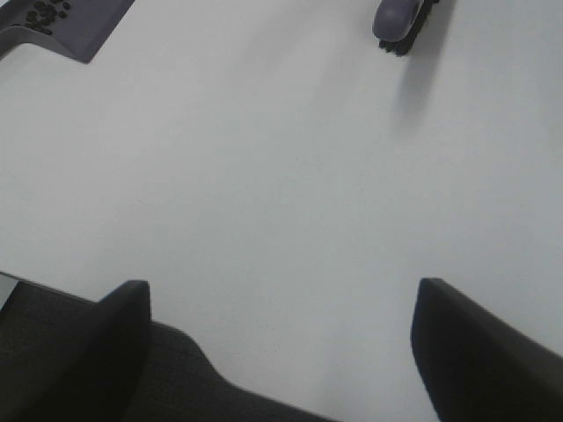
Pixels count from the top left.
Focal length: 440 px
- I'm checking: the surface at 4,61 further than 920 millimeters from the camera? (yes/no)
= no
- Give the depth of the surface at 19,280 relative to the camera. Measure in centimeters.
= 34.9
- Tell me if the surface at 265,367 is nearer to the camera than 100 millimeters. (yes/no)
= no
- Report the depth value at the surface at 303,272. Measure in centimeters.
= 35.5
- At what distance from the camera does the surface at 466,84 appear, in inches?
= 18.2
